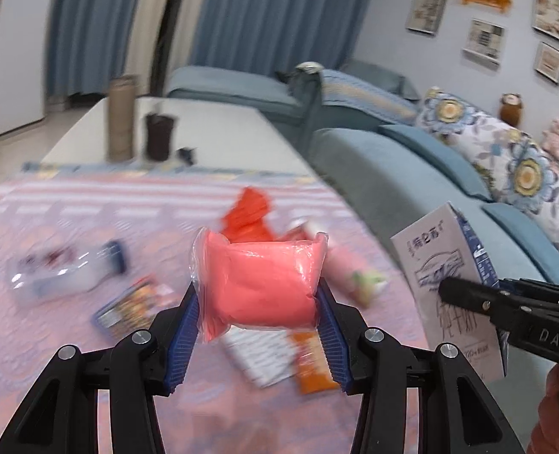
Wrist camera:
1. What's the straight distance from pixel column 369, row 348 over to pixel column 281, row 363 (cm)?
approximately 19.9 cm
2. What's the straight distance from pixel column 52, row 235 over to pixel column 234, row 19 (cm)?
approximately 223.2 cm
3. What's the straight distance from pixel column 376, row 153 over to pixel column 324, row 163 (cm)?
approximately 27.4 cm
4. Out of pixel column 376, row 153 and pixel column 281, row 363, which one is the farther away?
pixel column 376, row 153
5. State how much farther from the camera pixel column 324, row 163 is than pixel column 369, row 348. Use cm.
approximately 110.1 cm
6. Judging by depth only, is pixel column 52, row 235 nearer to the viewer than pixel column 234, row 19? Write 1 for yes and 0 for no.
1
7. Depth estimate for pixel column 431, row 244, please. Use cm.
approximately 16.2 cm
